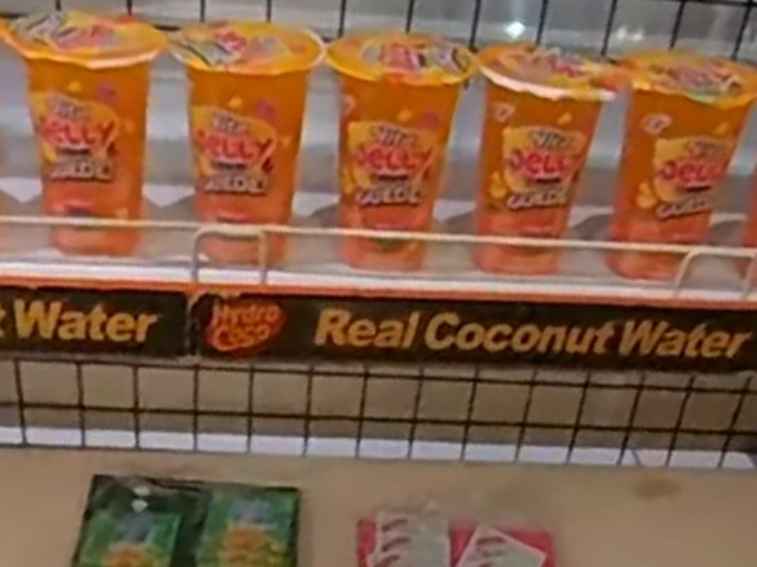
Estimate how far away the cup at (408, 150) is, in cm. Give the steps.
Endpoints: (399, 33), (411, 268)
Actual span ≈ 11.6 cm
Span in pixels = √((411 − 399)² + (268 − 33)²) = 235 px
Focal length ≈ 1100 px
Depth = focal length × actual span ÷ span in pixels = 1100 × 11.6 ÷ 235 = 54.3 cm
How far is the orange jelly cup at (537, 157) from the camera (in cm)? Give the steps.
Endpoints: (547, 49), (544, 274)
Actual span ≈ 11.3 cm
Span in pixels = √((547 − 544)² + (274 − 49)²) = 225 px
Depth = focal length × actual span ÷ span in pixels = 1100 × 11.3 ÷ 225 = 55.2 cm
